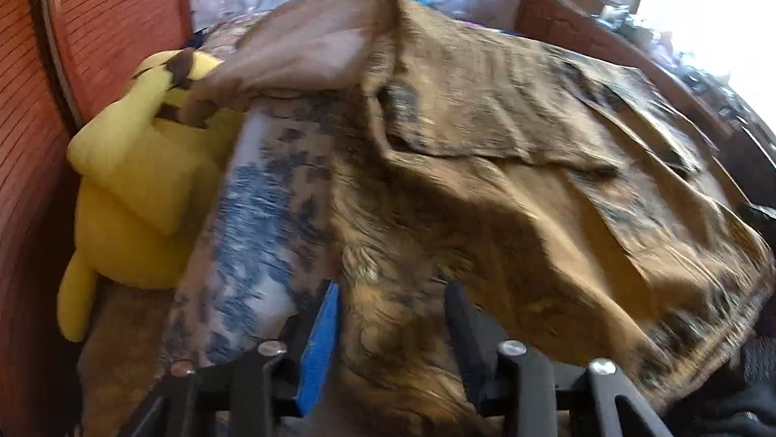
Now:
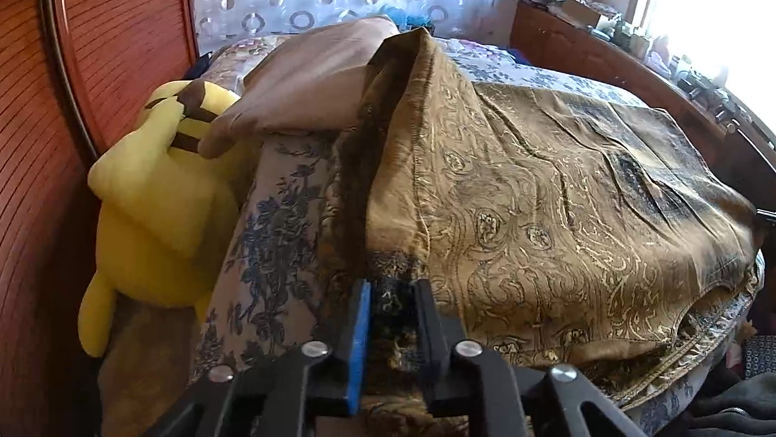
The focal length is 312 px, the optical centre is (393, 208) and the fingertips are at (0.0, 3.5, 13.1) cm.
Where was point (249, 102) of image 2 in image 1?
[235, 61]
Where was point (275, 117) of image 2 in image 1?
[262, 76]
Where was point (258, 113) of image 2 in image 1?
[244, 73]
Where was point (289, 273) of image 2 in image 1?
[268, 251]
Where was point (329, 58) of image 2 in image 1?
[323, 22]
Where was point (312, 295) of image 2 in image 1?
[293, 277]
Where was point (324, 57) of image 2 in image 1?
[318, 21]
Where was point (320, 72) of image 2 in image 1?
[313, 33]
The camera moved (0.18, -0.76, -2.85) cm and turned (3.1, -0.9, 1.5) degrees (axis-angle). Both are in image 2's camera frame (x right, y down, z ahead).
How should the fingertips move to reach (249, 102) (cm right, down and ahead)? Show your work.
In image 1: (235, 61)
Lens distortion: too large to triangulate
Depth by eye ~ 23.7 cm
Right of the camera ~ -12.5 cm
Down from the camera ~ -9.1 cm
Offset = (right, down, depth) - fingertips = (-12.5, -9.1, 23.7) - (0.0, 3.5, 13.1) = (-12.5, -12.6, 10.6) cm
Would closing now pinch that exact spot? no
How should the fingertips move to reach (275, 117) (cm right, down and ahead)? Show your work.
In image 1: (262, 76)
Lens distortion: too large to triangulate
Depth by eye ~ 22.4 cm
Right of the camera ~ -9.2 cm
Down from the camera ~ -7.0 cm
Offset = (right, down, depth) - fingertips = (-9.2, -7.0, 22.4) - (0.0, 3.5, 13.1) = (-9.2, -10.5, 9.3) cm
Would closing now pinch that exact spot? no
